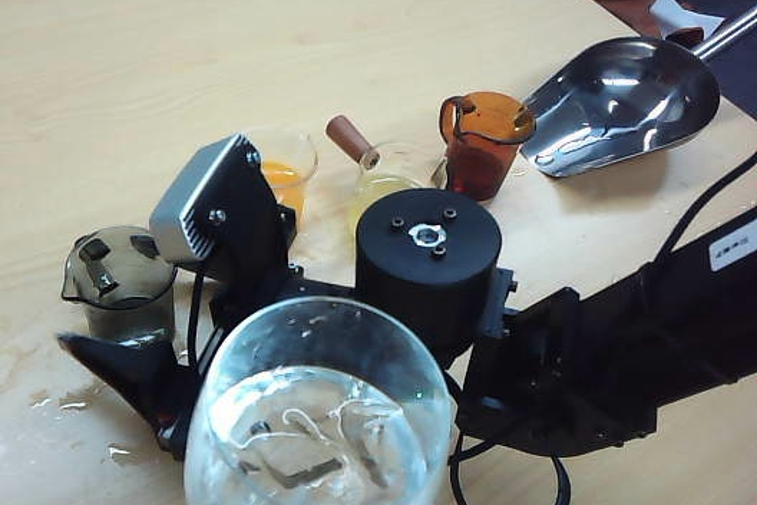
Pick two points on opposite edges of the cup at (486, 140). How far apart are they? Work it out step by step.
True size ≈ 8.0 cm
Endpoints: (486, 92), (486, 200)
Size in the image = 200 − 92 = 108 px
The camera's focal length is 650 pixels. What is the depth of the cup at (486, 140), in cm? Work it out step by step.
Distance = focal length × true size / size in the image = 650 × 8.0 / 108 = 48.1 cm
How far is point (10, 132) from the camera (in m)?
0.492
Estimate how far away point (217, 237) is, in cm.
27.7
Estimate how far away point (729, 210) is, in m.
0.537
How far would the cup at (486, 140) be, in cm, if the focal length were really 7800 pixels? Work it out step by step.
Distance = focal length × true size / size in the image = 7800 × 8.0 / 108 = 577.8 cm
